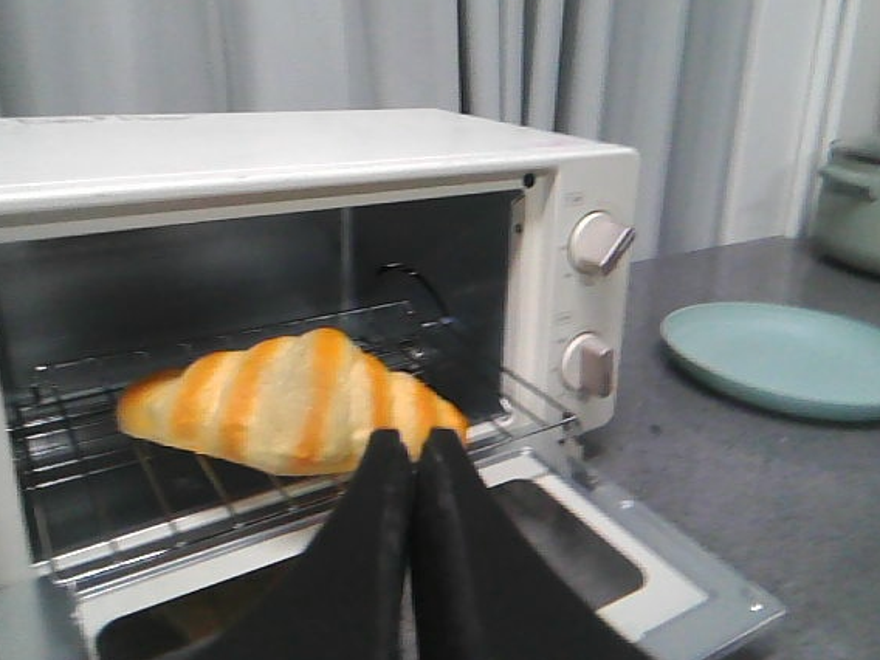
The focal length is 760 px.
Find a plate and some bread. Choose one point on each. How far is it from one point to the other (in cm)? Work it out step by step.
Plate: pixel (778, 358), depth ~ 60.1 cm
Bread: pixel (290, 405), depth ~ 32.8 cm
Offset in the image plane ~ 33.8 cm
Depth offset = 60.1 - 32.8 = 27.3 cm
Distance = sqrt(offset in the image plane**2 + depth offset**2) = sqrt(33.8**2 + 27.3**2) = 43.4 cm
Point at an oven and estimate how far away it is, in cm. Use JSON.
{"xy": [400, 259], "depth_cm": 51.3}
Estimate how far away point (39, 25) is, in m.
0.536
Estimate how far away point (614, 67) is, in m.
0.807
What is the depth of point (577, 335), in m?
0.434
